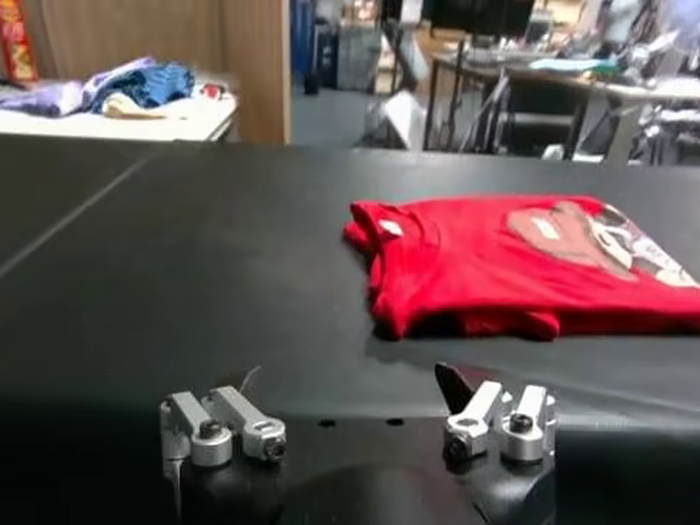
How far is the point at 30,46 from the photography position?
4.234ft

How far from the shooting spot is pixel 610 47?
2.678 m

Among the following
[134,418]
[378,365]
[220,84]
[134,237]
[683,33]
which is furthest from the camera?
[683,33]

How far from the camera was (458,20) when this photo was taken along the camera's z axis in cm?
217.4

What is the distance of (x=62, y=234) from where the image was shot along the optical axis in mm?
438

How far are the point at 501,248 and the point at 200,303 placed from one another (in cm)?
25.0

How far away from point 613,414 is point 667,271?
0.189 m

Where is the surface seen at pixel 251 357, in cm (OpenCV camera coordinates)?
(-6.5, 6.2, 30.5)

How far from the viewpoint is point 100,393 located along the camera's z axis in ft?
0.872

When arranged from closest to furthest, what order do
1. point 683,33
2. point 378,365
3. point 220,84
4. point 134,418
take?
point 134,418
point 378,365
point 220,84
point 683,33

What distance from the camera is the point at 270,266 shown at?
0.412m

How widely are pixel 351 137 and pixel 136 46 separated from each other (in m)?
2.813

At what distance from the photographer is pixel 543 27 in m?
5.281

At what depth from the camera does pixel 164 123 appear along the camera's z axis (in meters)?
0.861

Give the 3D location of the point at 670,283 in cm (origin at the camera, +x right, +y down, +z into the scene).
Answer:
(26.3, 1.7, 39.0)

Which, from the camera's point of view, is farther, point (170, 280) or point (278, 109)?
point (278, 109)

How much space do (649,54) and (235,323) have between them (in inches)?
111.03

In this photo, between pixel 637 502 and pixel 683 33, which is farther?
pixel 683 33

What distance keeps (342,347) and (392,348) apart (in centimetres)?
3.4

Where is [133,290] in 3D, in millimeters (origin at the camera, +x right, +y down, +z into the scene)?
(-171, 22, 362)

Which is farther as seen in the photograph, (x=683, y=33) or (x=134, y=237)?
(x=683, y=33)

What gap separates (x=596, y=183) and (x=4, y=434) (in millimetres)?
728

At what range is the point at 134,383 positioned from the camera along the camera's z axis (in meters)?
0.275
